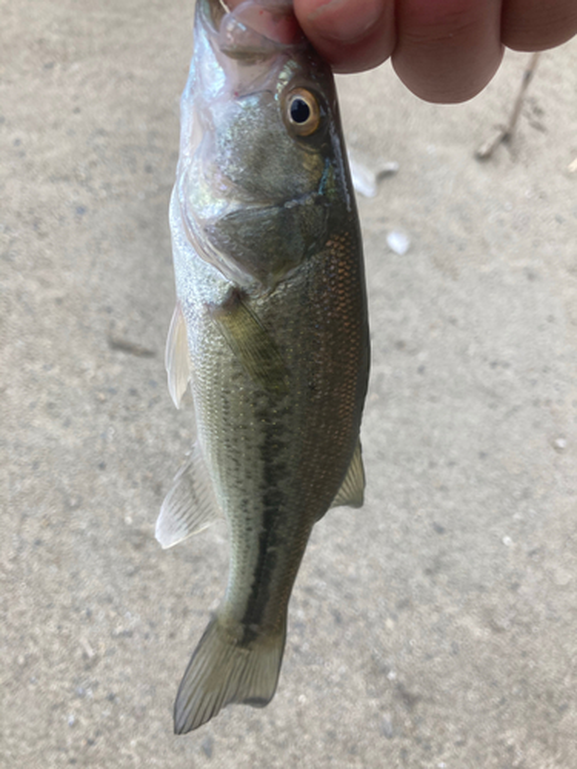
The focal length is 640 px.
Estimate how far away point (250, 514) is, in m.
0.138
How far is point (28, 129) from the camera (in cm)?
26.0
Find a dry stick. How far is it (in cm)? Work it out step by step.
Pixel: (514, 114)
Edge pixels: (485, 159), (539, 53)
Apparent size = sqrt((539 - 485)^2 + (159 - 53)^2) = 119 px
Real size ≈ 5.5 cm
Distance from the camera = focal length * real size / apparent size = 640 * 5.5 / 119 = 29.6 cm
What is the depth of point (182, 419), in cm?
23.2
